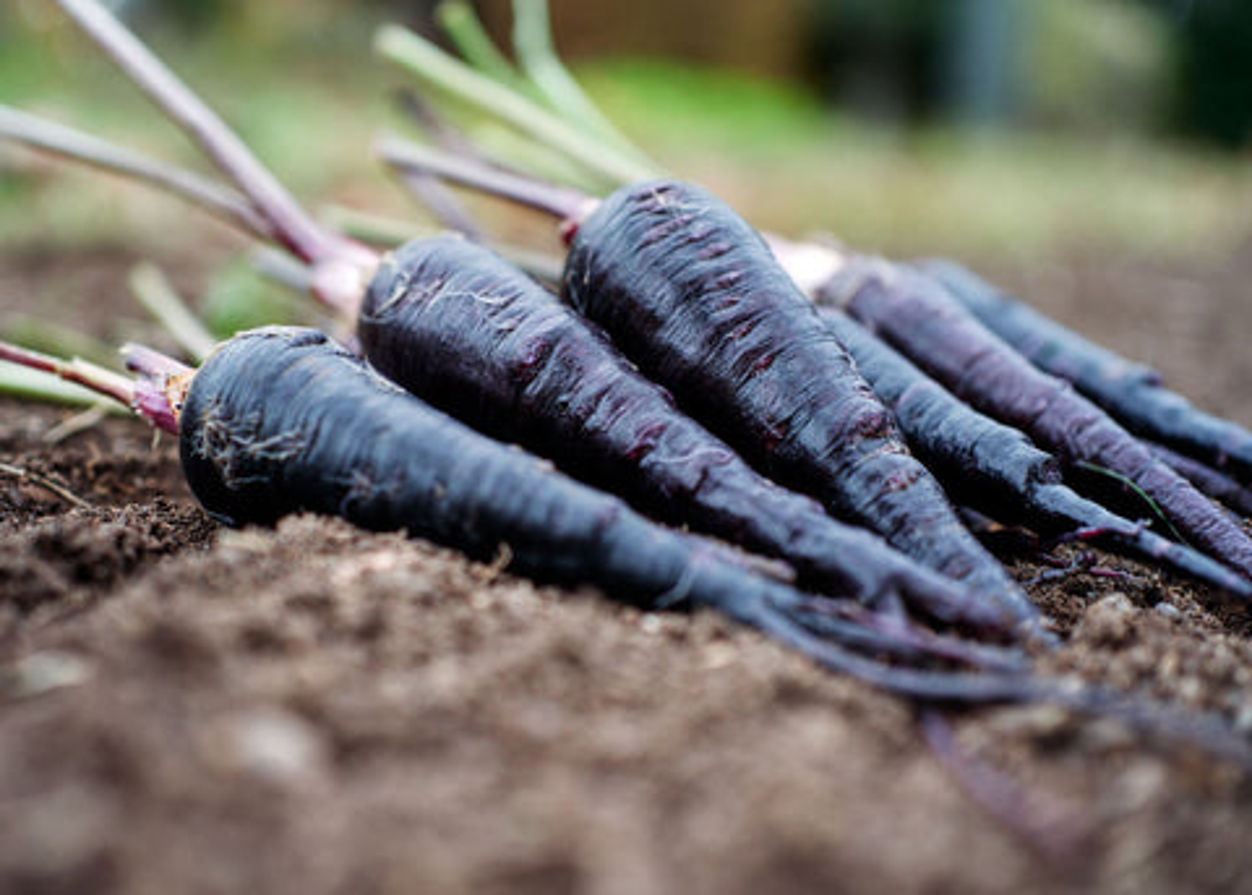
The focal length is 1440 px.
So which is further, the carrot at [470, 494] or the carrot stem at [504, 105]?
carrot stem

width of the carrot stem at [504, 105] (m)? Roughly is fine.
0.01

